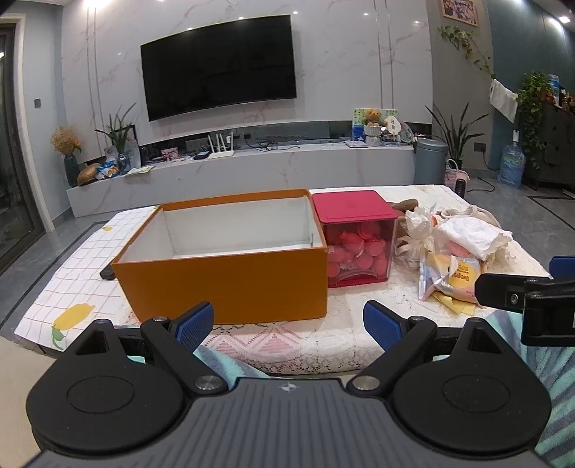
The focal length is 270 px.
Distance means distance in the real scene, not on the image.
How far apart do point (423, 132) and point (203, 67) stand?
177.9 centimetres

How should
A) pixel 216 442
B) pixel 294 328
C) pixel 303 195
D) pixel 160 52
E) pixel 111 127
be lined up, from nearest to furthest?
1. pixel 216 442
2. pixel 294 328
3. pixel 303 195
4. pixel 160 52
5. pixel 111 127

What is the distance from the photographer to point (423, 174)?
1.66 metres

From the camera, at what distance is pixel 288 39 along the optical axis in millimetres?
1459

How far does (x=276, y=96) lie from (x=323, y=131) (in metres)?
0.47

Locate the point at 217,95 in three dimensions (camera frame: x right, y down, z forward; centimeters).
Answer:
(-49.2, -104.8, 167.0)

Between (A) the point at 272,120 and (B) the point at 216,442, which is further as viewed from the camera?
(A) the point at 272,120

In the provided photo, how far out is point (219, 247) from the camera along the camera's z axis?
1.700 feet

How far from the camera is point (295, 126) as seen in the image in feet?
6.32

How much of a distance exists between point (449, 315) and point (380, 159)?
66.05 inches

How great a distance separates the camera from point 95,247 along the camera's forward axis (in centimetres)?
56.5

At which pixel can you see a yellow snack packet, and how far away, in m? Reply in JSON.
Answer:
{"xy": [452, 277], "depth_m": 0.337}

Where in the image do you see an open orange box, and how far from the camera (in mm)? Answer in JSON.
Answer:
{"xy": [230, 277], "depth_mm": 315}

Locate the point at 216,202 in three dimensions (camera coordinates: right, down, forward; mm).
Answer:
(-128, -73, 479)

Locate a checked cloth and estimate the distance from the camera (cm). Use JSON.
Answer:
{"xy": [72, 284], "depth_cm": 43.3}

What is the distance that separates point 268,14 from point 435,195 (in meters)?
1.75

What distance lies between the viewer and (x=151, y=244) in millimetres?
422

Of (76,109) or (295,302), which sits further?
(76,109)

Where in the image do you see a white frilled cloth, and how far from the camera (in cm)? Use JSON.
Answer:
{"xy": [471, 234], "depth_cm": 36.3}

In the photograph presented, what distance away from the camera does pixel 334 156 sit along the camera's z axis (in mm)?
1782

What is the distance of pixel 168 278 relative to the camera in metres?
0.32
